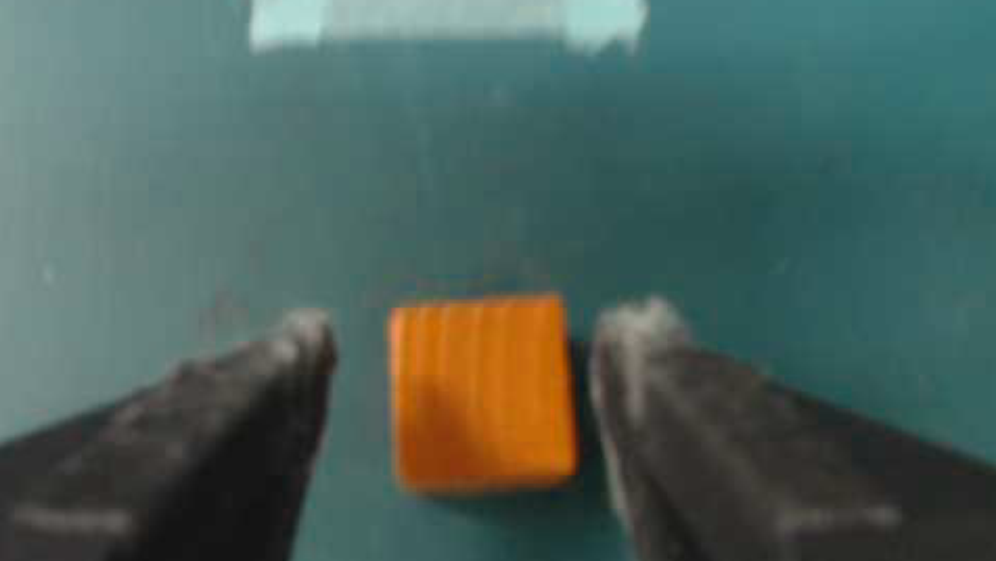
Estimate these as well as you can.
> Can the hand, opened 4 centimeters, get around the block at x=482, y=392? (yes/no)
Yes
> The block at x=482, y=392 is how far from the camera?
0.182 meters, roughly.
